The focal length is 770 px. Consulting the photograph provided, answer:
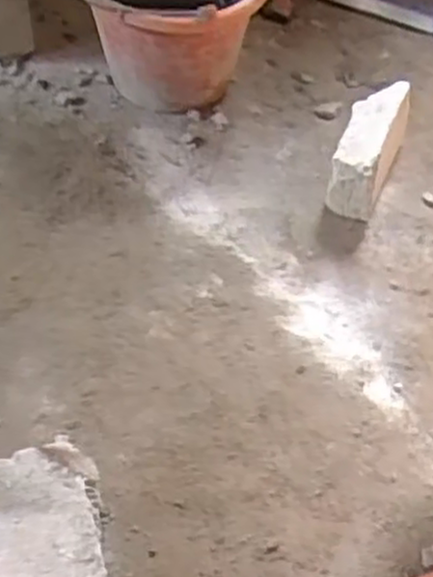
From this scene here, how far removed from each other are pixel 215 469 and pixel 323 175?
448 mm

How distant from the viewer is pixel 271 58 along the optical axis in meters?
1.165

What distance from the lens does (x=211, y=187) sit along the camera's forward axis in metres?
0.981

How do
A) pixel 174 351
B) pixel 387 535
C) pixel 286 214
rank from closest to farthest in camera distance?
pixel 387 535, pixel 174 351, pixel 286 214

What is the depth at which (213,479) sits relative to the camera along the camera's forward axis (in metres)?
0.727

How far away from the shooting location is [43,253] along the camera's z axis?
904 millimetres

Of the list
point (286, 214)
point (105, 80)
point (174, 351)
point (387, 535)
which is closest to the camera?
point (387, 535)

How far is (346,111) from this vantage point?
107.6 cm

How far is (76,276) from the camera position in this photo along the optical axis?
0.882 m

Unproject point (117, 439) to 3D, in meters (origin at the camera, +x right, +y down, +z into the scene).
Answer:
(-0.098, 0.151, 0.753)

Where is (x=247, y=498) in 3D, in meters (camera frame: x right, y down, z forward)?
(0.029, 0.200, 0.711)

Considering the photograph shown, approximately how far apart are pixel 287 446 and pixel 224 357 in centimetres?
12.6

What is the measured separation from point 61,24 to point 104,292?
52.5cm

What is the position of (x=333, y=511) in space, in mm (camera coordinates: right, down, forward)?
(110, 211, 702)

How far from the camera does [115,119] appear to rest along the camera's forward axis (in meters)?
1.064

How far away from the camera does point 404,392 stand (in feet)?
2.621

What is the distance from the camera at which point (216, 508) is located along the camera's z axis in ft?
2.309

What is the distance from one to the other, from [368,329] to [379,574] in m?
0.284

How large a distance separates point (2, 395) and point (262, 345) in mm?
275

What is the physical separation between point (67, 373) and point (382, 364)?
33.5cm

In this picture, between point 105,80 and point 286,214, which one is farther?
point 105,80

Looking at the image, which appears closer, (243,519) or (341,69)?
(243,519)
